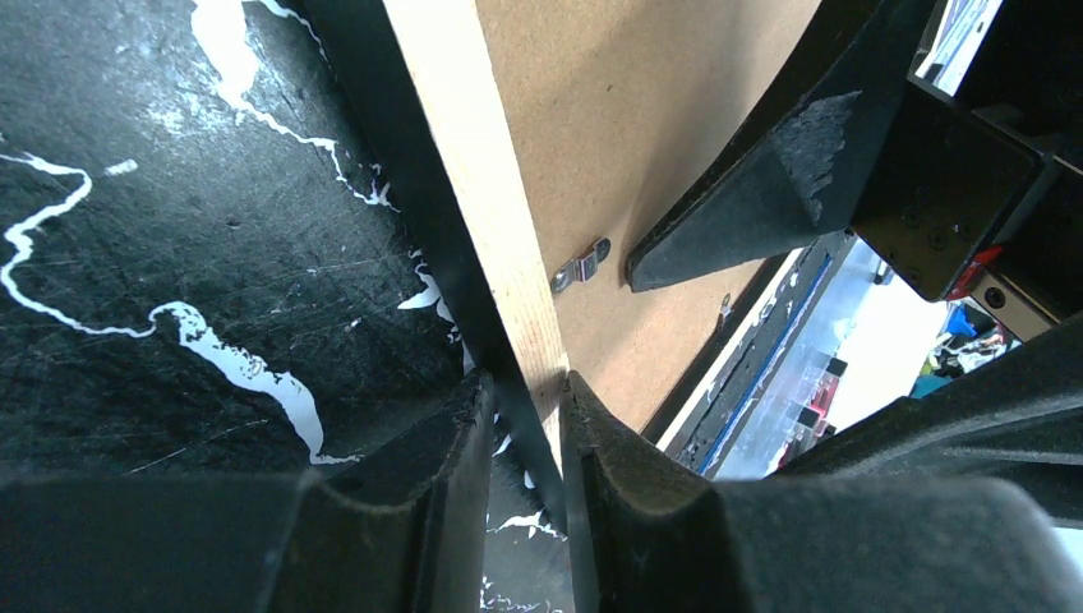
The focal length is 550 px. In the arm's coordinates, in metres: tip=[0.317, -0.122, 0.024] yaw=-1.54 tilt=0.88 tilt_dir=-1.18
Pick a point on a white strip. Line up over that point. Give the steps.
White strip: at (738, 332)
Going straight down, the gripper lands at: (522, 377)
Gap right in the image ≈ 0.157 m
Gap up in the image ≈ -0.069 m (measured in the arm's xy plane; from this camera angle, the point appears above the landing spot)
Image right, in the arm's axes = (cos(yaw), sin(yaw)) = (cos(-1.54), sin(-1.54)) = (0.031, -1.000)
Image up, in the arm's axes = (-sin(yaw), cos(yaw)) = (1.000, 0.031)
Move = gap right × image right + gap up × image up = 0.157 × (0.031, -1.000) + (-0.069) × (1.000, 0.031) = (-0.064, -0.159) m
New position = tip + move = (0.317, -0.122) + (-0.064, -0.159) = (0.253, -0.281) m
Length of the move = √((-0.064)² + (-0.159)²) = 0.171 m
Lined up before moving (within 0.02 m)? 0.171 ≥ 0.02, so no
